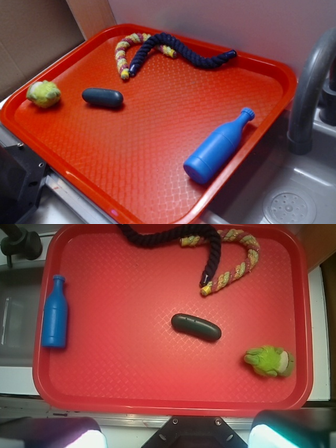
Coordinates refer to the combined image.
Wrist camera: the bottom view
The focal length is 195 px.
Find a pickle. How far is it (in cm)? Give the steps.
Position in the image: (196, 326)
Endpoints: (171, 318), (220, 335)
Size in the image = √((220 - 171)² + (335 - 318)²) = 52 px
Physical size ≈ 7.6 cm
Depth = focal length × physical size / size in the image = 195 × 7.6 / 52 = 28.5 cm
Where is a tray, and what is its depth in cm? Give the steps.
Position in the image: (140, 384)
Endpoints: (39, 312), (310, 320)
Size in the image = √((310 - 39)² + (320 - 312)²) = 271 px
Physical size ≈ 41.6 cm
Depth = focal length × physical size / size in the image = 195 × 41.6 / 271 = 29.9 cm
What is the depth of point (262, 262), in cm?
31.1
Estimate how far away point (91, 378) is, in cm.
29.7
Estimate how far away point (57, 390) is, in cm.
29.5
